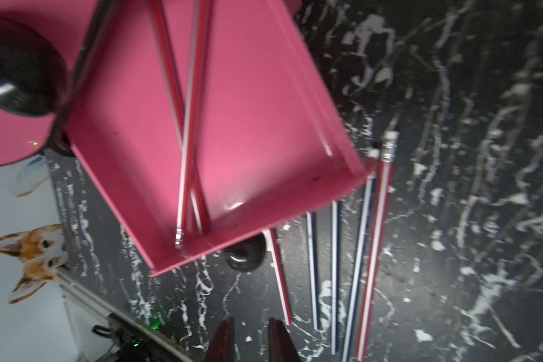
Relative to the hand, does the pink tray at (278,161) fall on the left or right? Right.
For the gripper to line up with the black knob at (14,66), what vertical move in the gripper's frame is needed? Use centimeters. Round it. Up 9 centimeters.
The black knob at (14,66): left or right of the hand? Left.
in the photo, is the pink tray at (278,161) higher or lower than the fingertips Higher.
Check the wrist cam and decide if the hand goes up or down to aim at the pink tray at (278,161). Up.
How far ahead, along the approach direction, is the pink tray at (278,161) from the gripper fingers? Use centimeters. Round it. 8 centimeters.
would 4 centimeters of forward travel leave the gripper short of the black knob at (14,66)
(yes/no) No.
